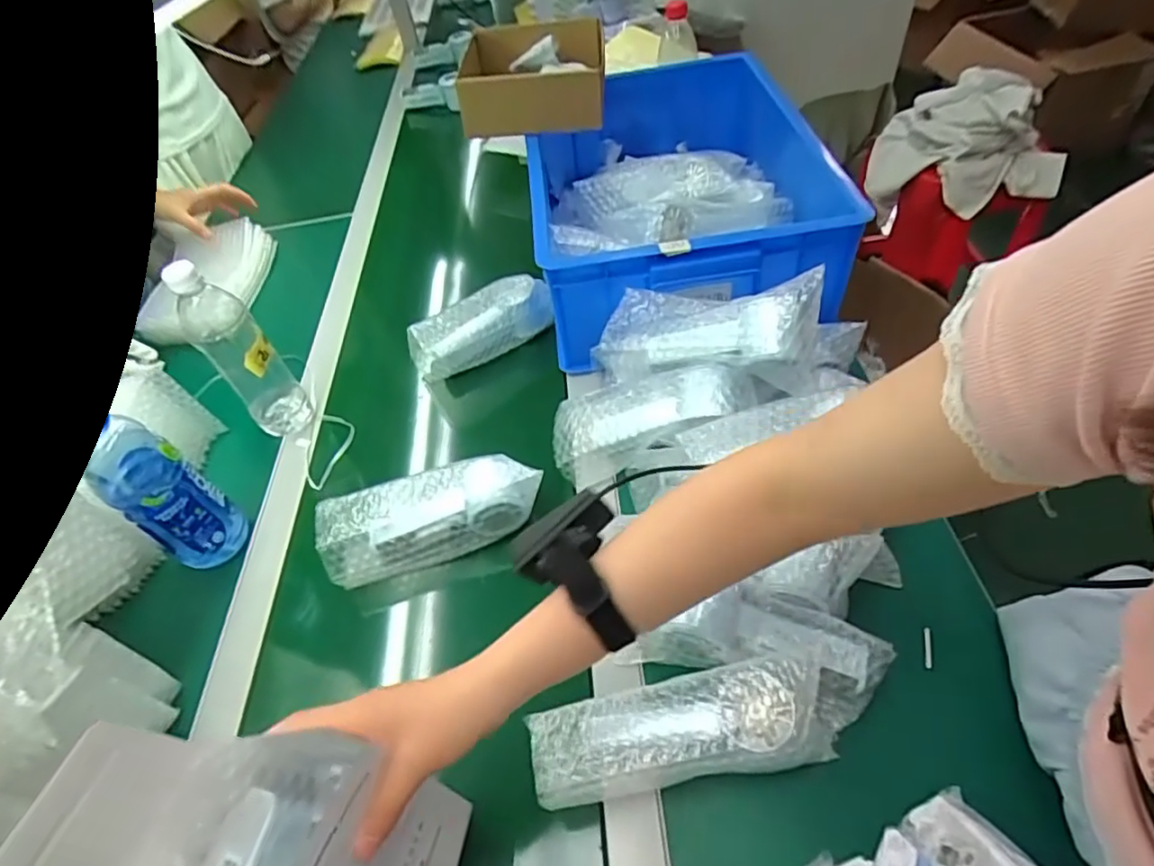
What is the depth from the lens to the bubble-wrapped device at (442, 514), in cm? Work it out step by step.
Edge pixels: (315, 547), (542, 480)
True size across the line of sight ≈ 23.0 cm
Apparent size = √((542 − 315)² + (547 − 480)²) = 237 px
Focal length ≈ 610 px
Distance from the camera = focal length × true size ÷ apparent size = 610 × 23.0 ÷ 237 = 59.2 cm
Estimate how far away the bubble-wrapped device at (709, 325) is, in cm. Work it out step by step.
Edge pixels: (596, 346), (819, 318)
True size across the line of sight ≈ 22.3 cm
Apparent size = √((819 − 596)² + (346 − 318)²) = 225 px
Distance from the camera = focal length × true size ÷ apparent size = 610 × 22.3 ÷ 225 = 60.5 cm
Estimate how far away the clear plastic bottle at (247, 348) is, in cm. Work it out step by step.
Edge pixels: (171, 263), (308, 431)
True size across the line of sight ≈ 23.6 cm
Apparent size = √((308 − 171)² + (431 − 263)²) = 217 px
Distance from the camera = focal length × true size ÷ apparent size = 610 × 23.6 ÷ 217 = 66.3 cm
